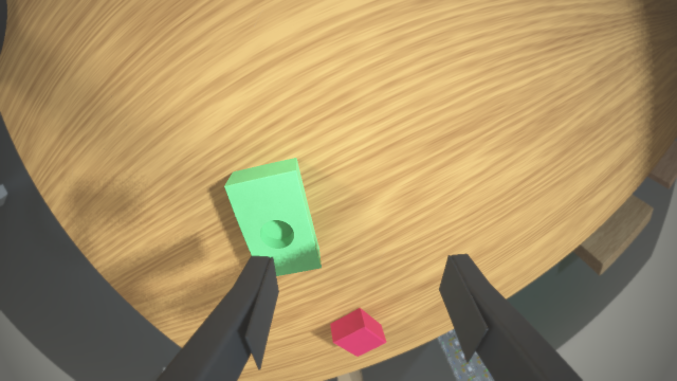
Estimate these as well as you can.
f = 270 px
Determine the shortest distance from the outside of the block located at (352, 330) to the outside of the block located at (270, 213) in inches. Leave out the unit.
3.2
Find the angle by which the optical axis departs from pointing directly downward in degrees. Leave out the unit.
26
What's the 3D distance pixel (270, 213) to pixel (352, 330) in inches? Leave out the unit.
5.4
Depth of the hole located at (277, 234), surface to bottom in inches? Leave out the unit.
0.4
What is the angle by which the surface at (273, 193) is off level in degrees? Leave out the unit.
0
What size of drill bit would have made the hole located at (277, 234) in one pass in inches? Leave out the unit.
0.8
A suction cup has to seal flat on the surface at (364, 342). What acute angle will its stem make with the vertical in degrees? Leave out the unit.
0
